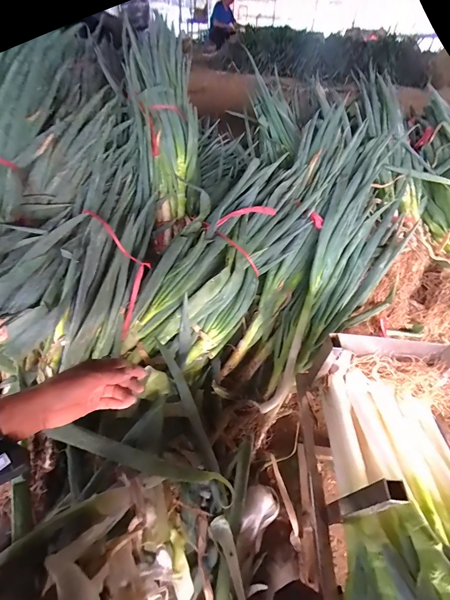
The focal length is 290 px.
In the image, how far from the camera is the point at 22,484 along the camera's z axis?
64.7 centimetres

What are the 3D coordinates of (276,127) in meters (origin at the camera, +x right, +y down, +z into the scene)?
(0.186, -0.627, 1.036)

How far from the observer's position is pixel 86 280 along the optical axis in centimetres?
78.5

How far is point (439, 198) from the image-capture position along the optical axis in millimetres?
1009

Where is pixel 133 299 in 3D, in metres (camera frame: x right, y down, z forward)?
(-0.266, -0.001, 0.834)

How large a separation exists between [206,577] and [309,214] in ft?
2.877

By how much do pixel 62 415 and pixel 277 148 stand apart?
3.290ft

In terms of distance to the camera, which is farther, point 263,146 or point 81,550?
point 263,146

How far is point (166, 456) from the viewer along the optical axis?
0.608 m

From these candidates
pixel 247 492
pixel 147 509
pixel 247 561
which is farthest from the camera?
pixel 247 492

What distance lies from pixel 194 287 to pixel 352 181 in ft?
2.005

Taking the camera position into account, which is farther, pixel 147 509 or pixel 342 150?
pixel 342 150

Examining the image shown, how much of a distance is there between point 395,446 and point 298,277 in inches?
19.59

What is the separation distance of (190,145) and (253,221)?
1.188ft

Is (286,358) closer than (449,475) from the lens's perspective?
No

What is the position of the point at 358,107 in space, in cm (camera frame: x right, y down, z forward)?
(53.4, -76.9, 114.4)

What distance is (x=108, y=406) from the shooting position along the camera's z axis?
0.473 m

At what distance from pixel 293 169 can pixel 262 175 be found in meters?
0.099

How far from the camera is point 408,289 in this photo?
0.909 metres

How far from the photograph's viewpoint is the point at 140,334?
2.563 ft

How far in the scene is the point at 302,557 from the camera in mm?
623

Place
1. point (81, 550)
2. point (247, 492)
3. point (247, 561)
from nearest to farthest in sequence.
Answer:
point (81, 550) → point (247, 561) → point (247, 492)

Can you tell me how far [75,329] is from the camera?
0.777 m
